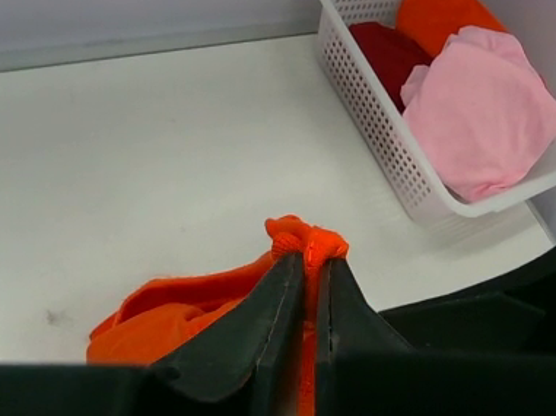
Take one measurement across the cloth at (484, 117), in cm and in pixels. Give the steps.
Real size: about 18.3 cm
Opposite edges: (442, 53), (523, 176)
Apparent size = sqrt((523 - 442)^2 + (176 - 53)^2) = 147 px
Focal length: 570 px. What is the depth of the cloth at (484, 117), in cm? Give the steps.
Depth = focal length * real size / apparent size = 570 * 18.3 / 147 = 71.0 cm
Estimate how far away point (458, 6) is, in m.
0.76
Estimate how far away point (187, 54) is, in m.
0.67
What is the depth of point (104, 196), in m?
0.55
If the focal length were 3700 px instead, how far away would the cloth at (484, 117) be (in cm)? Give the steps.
Depth = focal length * real size / apparent size = 3700 * 18.3 / 147 = 460.6 cm
